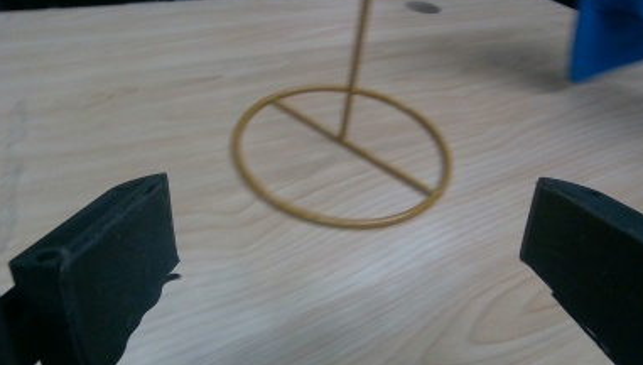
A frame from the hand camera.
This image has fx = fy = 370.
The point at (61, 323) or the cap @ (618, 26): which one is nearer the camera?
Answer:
The point at (61, 323)
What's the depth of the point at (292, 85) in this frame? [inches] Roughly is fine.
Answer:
13 inches
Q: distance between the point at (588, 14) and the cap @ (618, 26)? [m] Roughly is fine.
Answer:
0.03 meters
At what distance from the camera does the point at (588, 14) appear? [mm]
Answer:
337 millimeters
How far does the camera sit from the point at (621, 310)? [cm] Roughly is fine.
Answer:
7 centimeters
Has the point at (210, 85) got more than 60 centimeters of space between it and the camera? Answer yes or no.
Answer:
No
